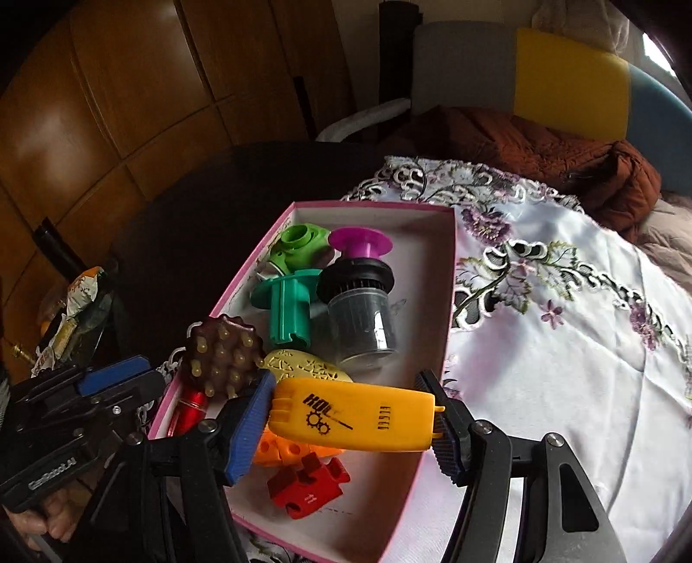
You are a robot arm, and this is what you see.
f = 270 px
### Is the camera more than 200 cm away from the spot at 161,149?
nope

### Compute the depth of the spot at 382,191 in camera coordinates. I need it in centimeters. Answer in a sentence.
The distance between the lens and the spot at 382,191 is 32.7 cm.

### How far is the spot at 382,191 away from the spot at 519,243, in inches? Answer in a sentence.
A straight line from the spot at 382,191 to the spot at 519,243 would be 7.2 in long.

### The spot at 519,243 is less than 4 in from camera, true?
nope

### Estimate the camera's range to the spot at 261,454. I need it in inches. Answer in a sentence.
The distance from the camera to the spot at 261,454 is 5.6 in.

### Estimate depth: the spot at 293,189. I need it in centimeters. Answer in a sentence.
The depth of the spot at 293,189 is 38.7 cm.

